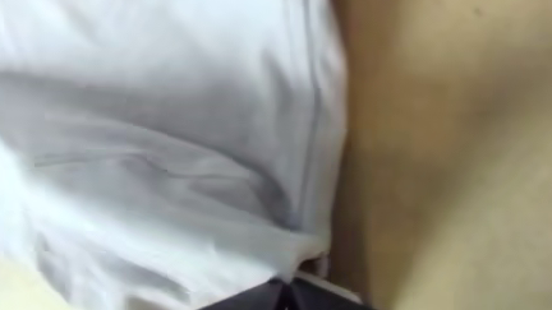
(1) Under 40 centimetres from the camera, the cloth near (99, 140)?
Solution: Yes
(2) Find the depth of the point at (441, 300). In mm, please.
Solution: 175 millimetres
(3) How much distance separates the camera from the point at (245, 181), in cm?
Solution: 17.5 centimetres
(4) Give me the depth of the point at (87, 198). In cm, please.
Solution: 19.2 centimetres
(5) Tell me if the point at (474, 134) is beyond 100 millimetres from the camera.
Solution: Yes
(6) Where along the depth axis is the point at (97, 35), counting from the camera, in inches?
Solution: 7.4 inches
